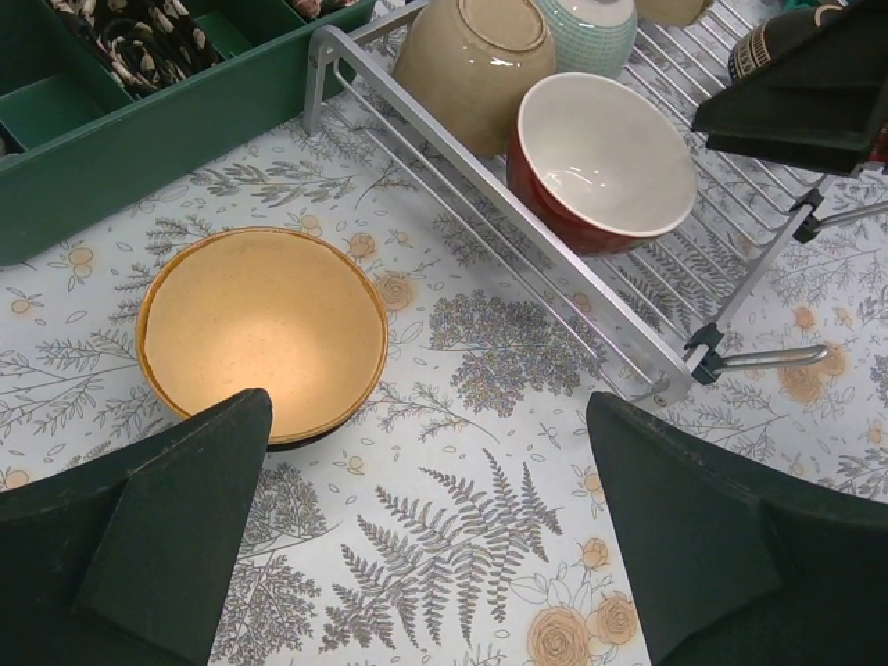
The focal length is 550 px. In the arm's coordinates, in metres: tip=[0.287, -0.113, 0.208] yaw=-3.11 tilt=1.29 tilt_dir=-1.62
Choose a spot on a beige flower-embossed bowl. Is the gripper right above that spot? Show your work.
Beige flower-embossed bowl: pixel (267, 308)
Going straight down, the gripper lands at: (343, 491)
Gap right in the picture ≈ -0.055 m
Gap up in the picture ≈ 0.093 m
Picture right, in the arm's axes = (cos(yaw), sin(yaw)) = (cos(-3.11), sin(-3.11)) = (-1.000, -0.032)
Picture up, in the arm's axes = (-sin(yaw), cos(yaw)) = (0.032, -1.000)
Move = gap right × picture right + gap up × picture up = -0.055 × (-1.000, -0.032) + 0.093 × (0.032, -1.000) = (0.058, -0.091) m
New position = tip + move = (0.287, -0.113) + (0.058, -0.091) = (0.345, -0.204) m
Length of the move = √(0.058² + (-0.091)²) = 0.108 m
Lined up (within 0.02 m)? 0.108 ≥ 0.02, so no
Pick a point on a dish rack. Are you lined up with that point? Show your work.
Dish rack: pixel (652, 308)
Going straight down, the gripper lands at: (343, 491)
Gap right in the picture ≈ 0.222 m
Gap up in the picture ≈ 0.142 m
Picture right, in the arm's axes = (cos(yaw), sin(yaw)) = (cos(-3.11), sin(-3.11)) = (-1.000, -0.032)
Picture up, in the arm's axes = (-sin(yaw), cos(yaw)) = (0.032, -1.000)
Move = gap right × picture right + gap up × picture up = 0.222 × (-1.000, -0.032) + 0.142 × (0.032, -1.000) = (-0.217, -0.149) m
New position = tip + move = (0.287, -0.113) + (-0.217, -0.149) = (0.070, -0.262) m
Length of the move = √((-0.217)² + (-0.149)²) = 0.263 m
Lined up (within 0.02 m)? 0.263 ≥ 0.02, so no
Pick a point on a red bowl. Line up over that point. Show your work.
Red bowl: pixel (602, 167)
Going straight down, the gripper lands at: (343, 491)
Gap right in the picture ≈ 0.140 m
Gap up in the picture ≈ 0.198 m
Picture right, in the arm's axes = (cos(yaw), sin(yaw)) = (cos(-3.11), sin(-3.11)) = (-1.000, -0.032)
Picture up, in the arm's axes = (-sin(yaw), cos(yaw)) = (0.032, -1.000)
Move = gap right × picture right + gap up × picture up = 0.140 × (-1.000, -0.032) + 0.198 × (0.032, -1.000) = (-0.134, -0.202) m
New position = tip + move = (0.287, -0.113) + (-0.134, -0.202) = (0.153, -0.315) m
Length of the move = √((-0.134)² + (-0.202)²) = 0.242 m
Lined up to begin with (within 0.02 m)? 0.242 ≥ 0.02, so no
